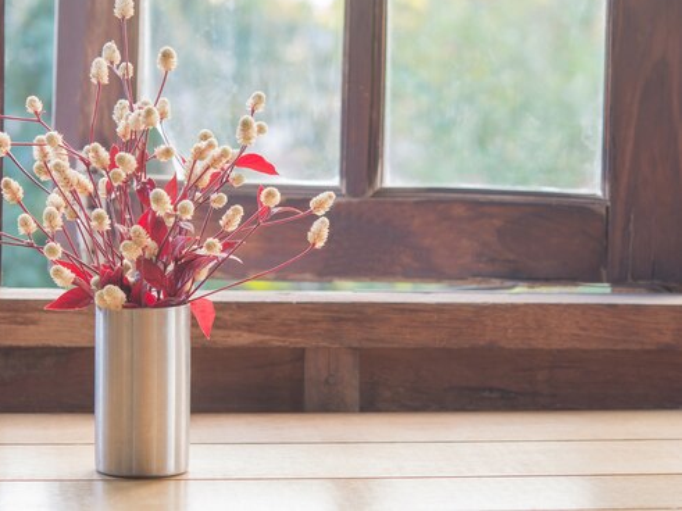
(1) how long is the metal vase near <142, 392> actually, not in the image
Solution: 0.14 m
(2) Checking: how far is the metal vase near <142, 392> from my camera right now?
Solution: 1.34 m
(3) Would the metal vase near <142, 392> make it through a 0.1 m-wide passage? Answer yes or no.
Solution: yes
